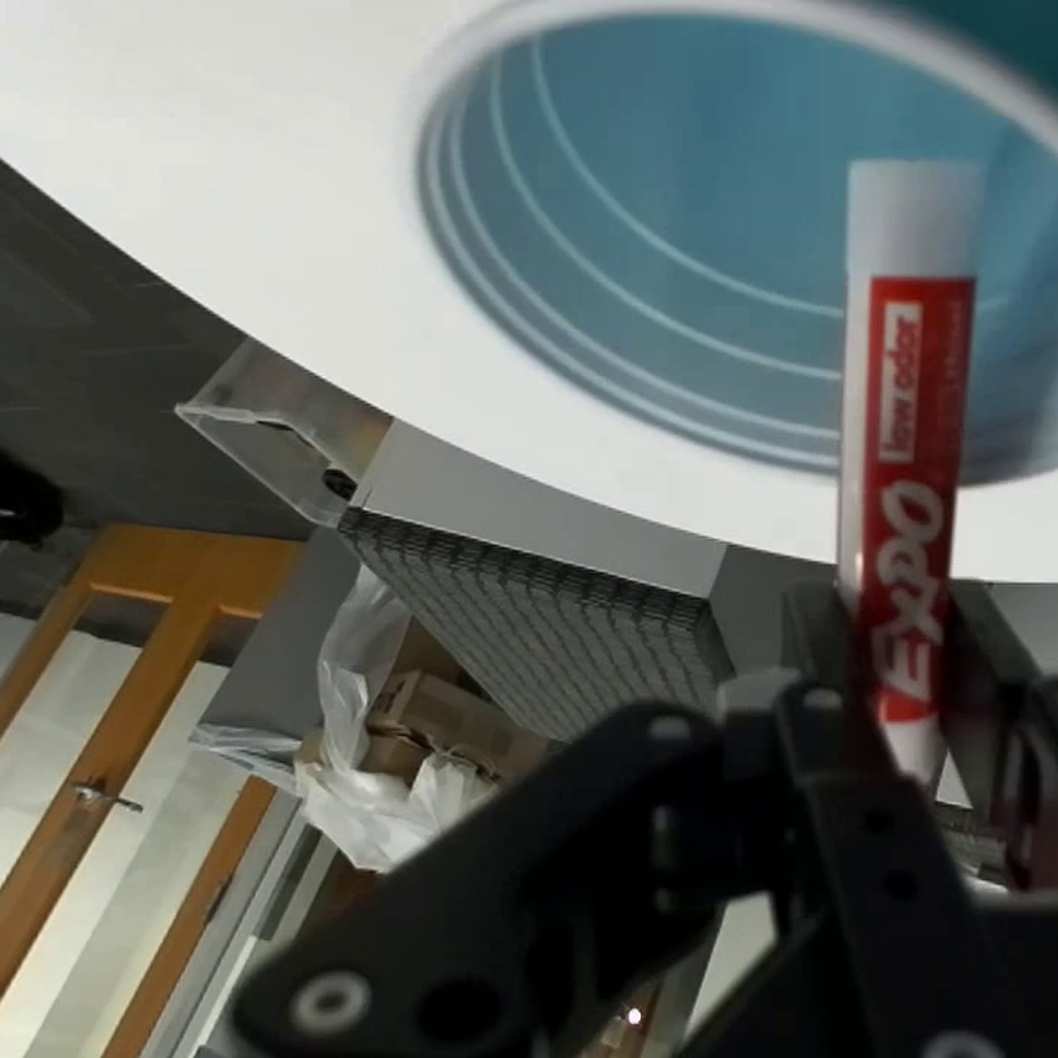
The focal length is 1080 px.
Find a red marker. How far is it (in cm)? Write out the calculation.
Location: (917, 200)
Opposite edges: (840, 468), (956, 473)
Span in pixels = √((956 - 840)² + (473 - 468)²) = 116 px
Real span ≈ 1.6 cm
Depth = focal length · real span / span in pixels = 1080 · 1.6 / 116 = 14.9 cm
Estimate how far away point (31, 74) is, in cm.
37.8
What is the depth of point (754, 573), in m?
1.35
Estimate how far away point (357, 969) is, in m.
0.09
